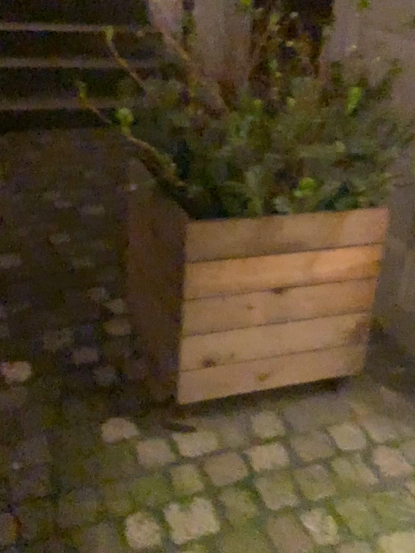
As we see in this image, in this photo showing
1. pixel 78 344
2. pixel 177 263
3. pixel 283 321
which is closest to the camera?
pixel 177 263

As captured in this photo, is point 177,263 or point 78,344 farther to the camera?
point 78,344

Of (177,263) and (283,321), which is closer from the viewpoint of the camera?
(177,263)

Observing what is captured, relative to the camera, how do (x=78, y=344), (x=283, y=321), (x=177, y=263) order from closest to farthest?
(x=177, y=263) < (x=283, y=321) < (x=78, y=344)

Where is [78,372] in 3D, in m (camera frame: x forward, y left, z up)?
(1.92, 0.35, -0.26)

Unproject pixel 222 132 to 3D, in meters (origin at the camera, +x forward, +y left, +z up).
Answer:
(1.62, -0.04, 0.34)

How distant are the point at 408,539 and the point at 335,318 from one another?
525 millimetres

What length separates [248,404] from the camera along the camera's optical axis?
1.82m

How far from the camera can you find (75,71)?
3.95 meters

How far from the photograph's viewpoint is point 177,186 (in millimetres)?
1722

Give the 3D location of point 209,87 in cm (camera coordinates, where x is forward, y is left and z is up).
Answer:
(163, -1, 45)

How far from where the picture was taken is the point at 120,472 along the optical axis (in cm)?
163

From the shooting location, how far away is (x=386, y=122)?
1714mm

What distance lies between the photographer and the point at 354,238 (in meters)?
1.66

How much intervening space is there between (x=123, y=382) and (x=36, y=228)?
38.5 inches

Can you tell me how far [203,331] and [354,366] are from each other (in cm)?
48

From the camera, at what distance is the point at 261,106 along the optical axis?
1.57 metres

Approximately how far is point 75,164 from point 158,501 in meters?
2.00

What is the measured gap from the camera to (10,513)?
152cm

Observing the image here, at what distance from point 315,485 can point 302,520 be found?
106mm

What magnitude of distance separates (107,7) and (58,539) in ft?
12.3

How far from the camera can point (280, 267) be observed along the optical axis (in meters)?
1.61
